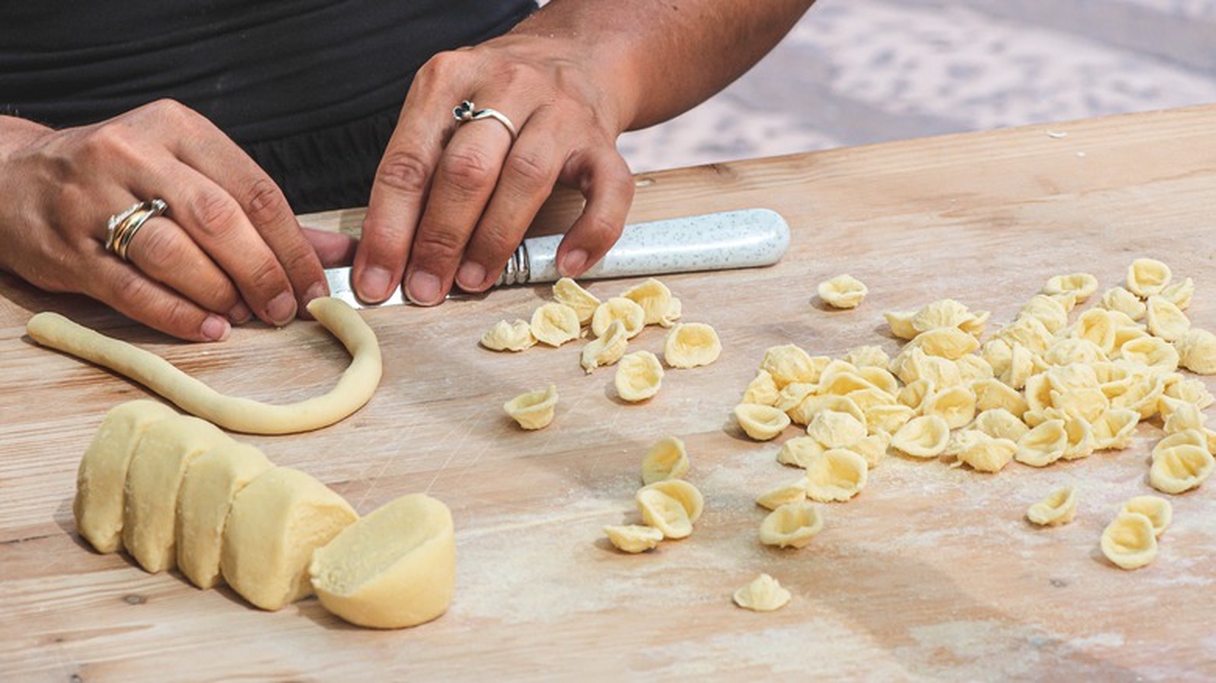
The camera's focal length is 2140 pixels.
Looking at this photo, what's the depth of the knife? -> 77.1 cm
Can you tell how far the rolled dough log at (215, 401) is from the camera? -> 68.5 cm
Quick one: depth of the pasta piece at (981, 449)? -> 65.2 cm
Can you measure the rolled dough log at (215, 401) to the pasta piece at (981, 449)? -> 24.2 cm
